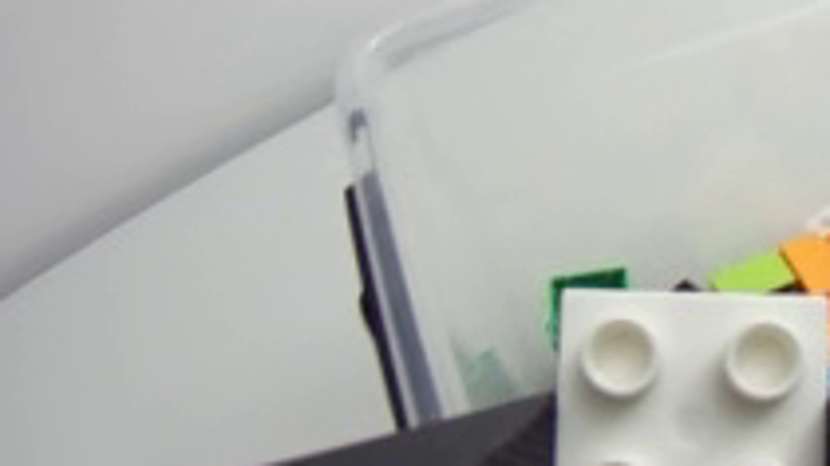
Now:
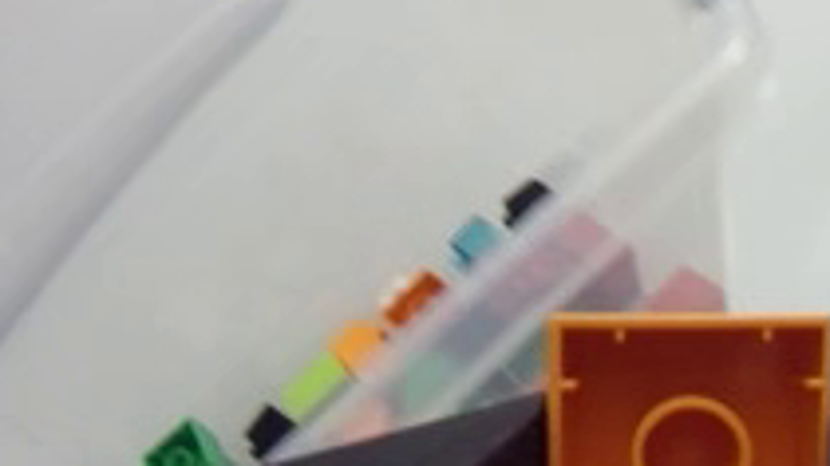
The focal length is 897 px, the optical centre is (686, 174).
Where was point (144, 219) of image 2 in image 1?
[695, 51]
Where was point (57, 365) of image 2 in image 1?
[528, 156]
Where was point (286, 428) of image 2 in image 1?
hidden
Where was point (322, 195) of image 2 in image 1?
out of view
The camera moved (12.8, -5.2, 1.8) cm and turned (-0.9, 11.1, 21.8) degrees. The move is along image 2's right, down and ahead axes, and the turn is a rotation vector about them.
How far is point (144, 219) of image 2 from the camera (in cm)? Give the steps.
Match in image 1: (695, 51)
Lens distortion: too large to triangulate
Estimated depth ≈ 28.9 cm
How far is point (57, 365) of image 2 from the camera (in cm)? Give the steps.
Match in image 1: (528, 156)
Lens distortion: too large to triangulate
Estimated depth ≈ 27.4 cm
